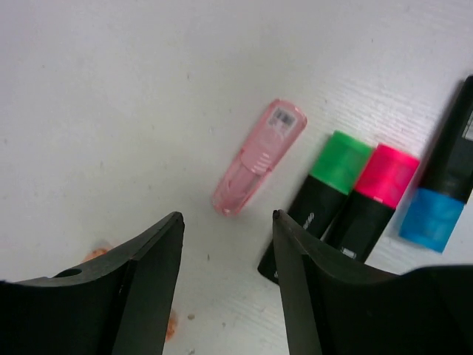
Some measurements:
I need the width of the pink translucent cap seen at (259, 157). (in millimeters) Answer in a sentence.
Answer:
To fit around the pink translucent cap seen at (259, 157), the fingers should spread 26 mm.
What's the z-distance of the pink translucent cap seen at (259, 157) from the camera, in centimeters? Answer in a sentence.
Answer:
From where the picture was taken, the pink translucent cap seen at (259, 157) is about 19.0 cm away.
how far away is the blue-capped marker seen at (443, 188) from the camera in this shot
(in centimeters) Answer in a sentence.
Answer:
The estimated depth of the blue-capped marker seen at (443, 188) from the camera is 16.4 cm.
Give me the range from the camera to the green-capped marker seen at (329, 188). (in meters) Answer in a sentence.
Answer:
The distance from the camera to the green-capped marker seen at (329, 188) is 0.174 m.
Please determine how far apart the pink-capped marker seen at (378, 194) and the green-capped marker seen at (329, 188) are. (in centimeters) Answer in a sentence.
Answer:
The straight-line distance between the pink-capped marker seen at (378, 194) and the green-capped marker seen at (329, 188) is 2.8 cm.
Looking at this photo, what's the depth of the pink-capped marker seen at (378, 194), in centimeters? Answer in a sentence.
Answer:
Seen from the camera, the pink-capped marker seen at (378, 194) lies at a depth of 16.8 cm.
